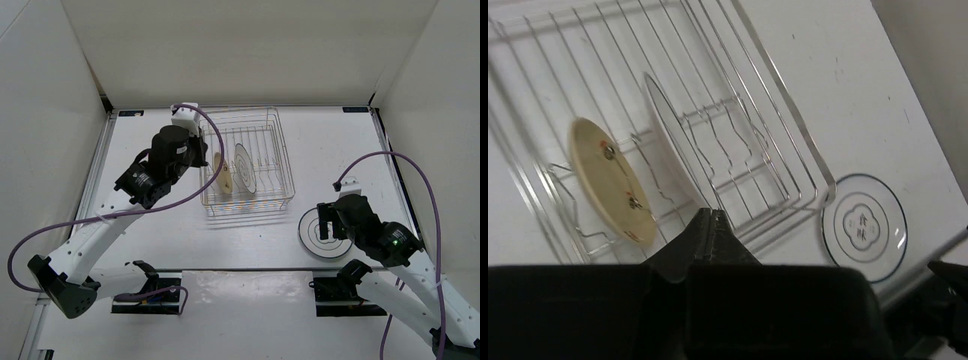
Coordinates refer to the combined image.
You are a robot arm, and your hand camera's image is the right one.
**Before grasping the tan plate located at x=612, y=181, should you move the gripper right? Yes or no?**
no

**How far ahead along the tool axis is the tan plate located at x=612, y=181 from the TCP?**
It's 4.7 in.

